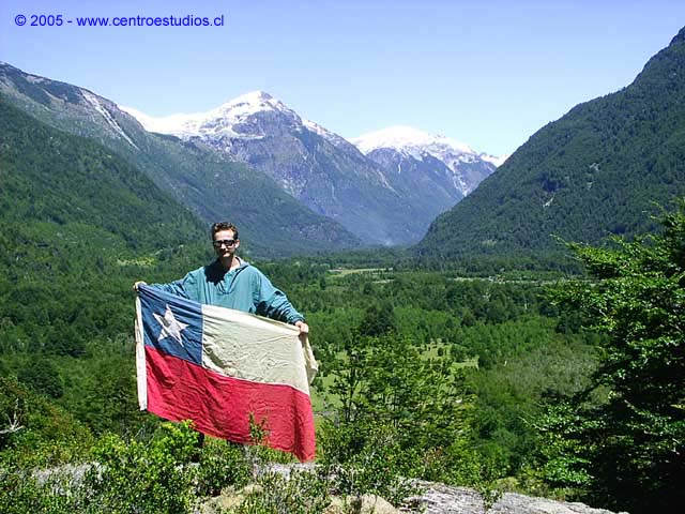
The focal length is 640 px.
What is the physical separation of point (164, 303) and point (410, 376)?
67.5 feet

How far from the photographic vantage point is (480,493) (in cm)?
855

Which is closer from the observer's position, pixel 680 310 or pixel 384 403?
pixel 680 310

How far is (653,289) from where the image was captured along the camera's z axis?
13523 mm

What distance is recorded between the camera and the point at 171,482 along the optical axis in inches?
222

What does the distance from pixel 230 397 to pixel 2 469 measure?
7.76 feet

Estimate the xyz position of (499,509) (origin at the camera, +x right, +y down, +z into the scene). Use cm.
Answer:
(194, 311, 790)

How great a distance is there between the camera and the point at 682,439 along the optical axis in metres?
10.9

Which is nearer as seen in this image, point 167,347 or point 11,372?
point 167,347

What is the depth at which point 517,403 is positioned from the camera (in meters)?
54.4

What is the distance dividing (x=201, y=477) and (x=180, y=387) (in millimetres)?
1234

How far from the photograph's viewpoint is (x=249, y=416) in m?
6.80

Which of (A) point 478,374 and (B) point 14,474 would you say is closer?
(B) point 14,474

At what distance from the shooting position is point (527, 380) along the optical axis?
205 ft

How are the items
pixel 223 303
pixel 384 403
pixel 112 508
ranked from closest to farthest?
pixel 112 508 < pixel 223 303 < pixel 384 403

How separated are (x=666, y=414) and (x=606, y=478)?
1.76m

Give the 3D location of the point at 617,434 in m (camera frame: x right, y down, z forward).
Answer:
(5.80, 3.74, 13.53)

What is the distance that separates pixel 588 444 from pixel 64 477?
11425mm

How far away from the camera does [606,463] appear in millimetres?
13305

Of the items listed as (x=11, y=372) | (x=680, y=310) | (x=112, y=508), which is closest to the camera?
(x=112, y=508)

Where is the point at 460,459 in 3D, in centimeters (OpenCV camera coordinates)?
(432, 741, 2338)

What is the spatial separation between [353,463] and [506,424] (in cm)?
4536

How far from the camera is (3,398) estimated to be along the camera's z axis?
3234 centimetres
